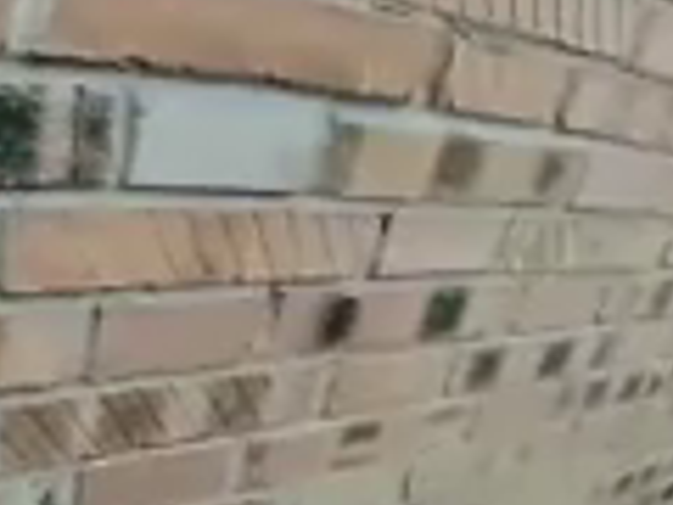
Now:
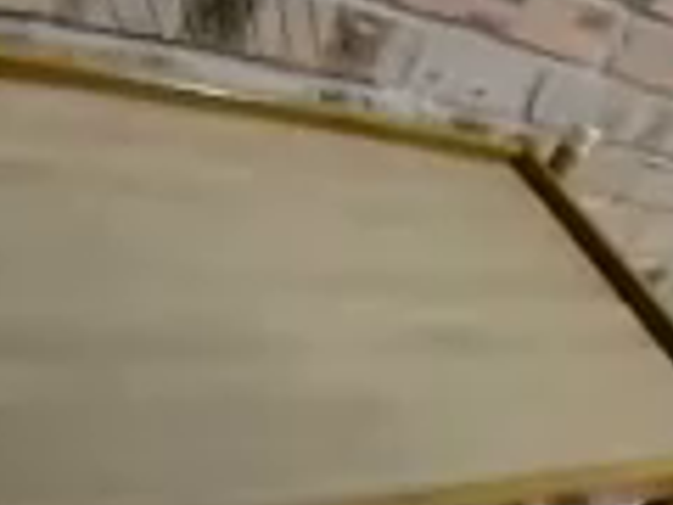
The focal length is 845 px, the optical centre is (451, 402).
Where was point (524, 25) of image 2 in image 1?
[384, 448]
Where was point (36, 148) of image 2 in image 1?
out of view
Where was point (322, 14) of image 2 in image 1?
out of view
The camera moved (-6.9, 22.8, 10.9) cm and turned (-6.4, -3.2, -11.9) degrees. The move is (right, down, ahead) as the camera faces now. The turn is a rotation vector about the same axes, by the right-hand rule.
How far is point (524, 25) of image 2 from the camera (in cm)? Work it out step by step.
Match in image 1: (384, 448)
Lens distortion: too large to triangulate
Depth: about 58.5 cm
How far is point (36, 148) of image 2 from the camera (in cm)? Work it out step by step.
Match in image 1: out of view, so can't triangulate
Depth: about 34.6 cm
